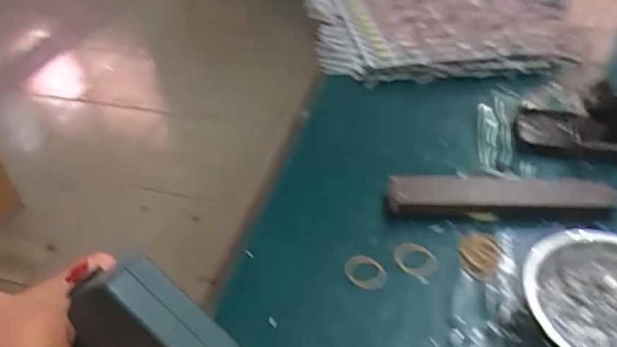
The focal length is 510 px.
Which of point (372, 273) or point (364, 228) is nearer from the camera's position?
point (372, 273)

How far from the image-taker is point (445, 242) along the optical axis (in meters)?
0.43

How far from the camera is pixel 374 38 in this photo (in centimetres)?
65.1

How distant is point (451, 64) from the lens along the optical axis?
0.62 meters

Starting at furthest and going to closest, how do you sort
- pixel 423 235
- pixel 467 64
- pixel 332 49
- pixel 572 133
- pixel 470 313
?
pixel 332 49, pixel 467 64, pixel 572 133, pixel 423 235, pixel 470 313

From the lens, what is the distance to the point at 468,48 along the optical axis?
0.62 meters

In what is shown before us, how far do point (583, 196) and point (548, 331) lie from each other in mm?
162

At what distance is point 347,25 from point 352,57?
0.374 ft

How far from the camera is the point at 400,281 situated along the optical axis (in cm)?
40.7

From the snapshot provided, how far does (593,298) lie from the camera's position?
381 millimetres

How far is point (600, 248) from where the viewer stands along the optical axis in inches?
15.20

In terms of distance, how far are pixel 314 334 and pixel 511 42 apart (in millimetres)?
420

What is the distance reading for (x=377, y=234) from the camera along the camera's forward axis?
0.45 metres

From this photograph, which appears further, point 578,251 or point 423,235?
point 423,235

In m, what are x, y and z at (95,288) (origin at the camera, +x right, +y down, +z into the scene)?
(-0.092, 0.050, 0.221)

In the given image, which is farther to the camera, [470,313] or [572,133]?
[572,133]

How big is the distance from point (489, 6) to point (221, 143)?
1.31 meters

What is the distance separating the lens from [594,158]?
50.2 centimetres

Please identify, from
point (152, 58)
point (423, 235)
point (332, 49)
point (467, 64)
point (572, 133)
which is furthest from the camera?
point (152, 58)

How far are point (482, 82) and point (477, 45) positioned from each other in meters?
0.04

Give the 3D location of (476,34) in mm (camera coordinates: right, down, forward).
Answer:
(205, -169, 626)

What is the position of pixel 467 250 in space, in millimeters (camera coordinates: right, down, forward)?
(132, 65, 425)

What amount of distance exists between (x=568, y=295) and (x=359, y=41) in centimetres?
41.5
